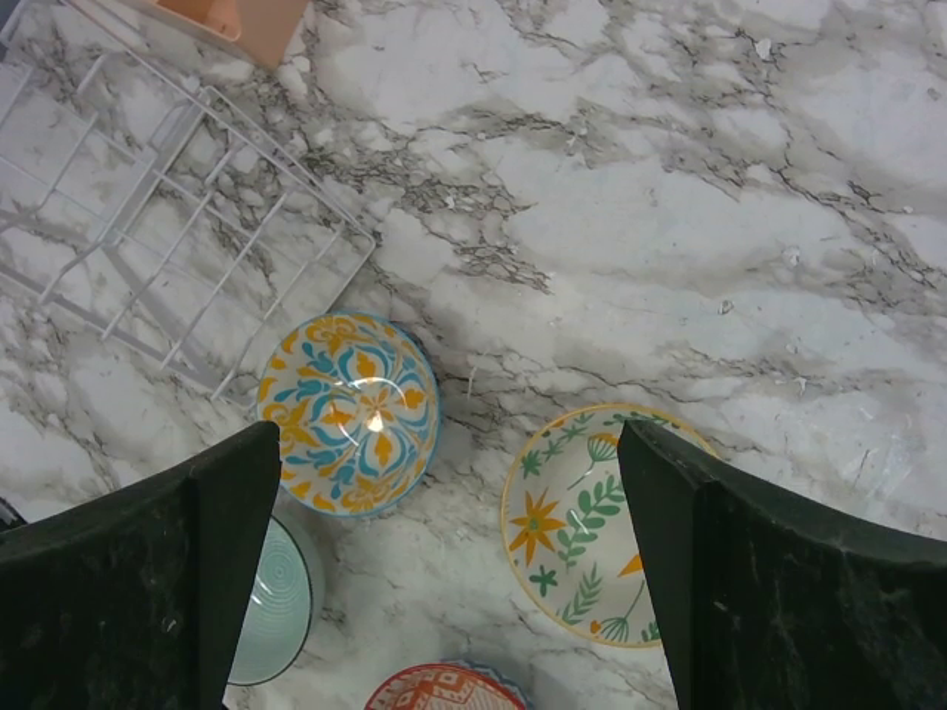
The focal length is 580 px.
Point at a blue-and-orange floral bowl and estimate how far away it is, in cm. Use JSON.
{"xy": [346, 385], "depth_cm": 39.2}
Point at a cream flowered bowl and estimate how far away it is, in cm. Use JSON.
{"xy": [570, 543], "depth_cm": 34.0}
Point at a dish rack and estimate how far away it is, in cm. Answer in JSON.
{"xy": [159, 218], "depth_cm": 45.9}
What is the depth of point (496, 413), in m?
0.371
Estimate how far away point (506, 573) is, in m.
0.365
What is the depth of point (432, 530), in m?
0.380
